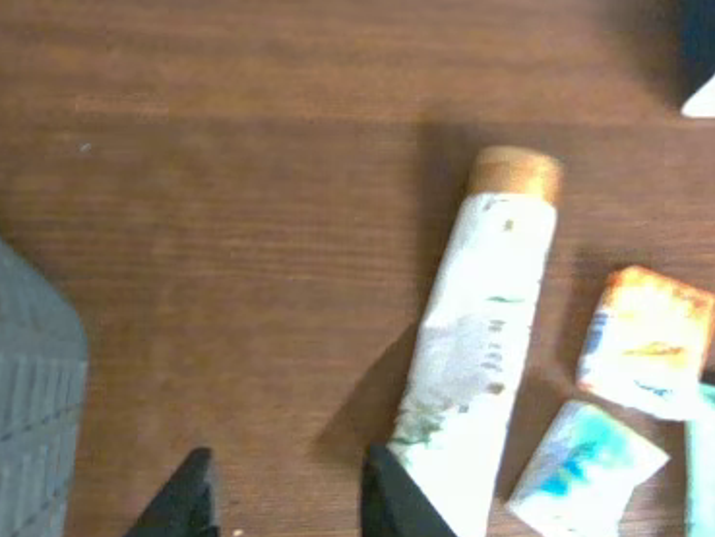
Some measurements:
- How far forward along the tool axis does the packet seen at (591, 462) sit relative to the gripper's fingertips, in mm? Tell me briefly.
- That'd be 177 mm.
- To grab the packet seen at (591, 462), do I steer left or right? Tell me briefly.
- That's right.
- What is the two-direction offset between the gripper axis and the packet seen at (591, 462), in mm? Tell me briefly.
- The gripper should go 157 mm right and 169 mm down.
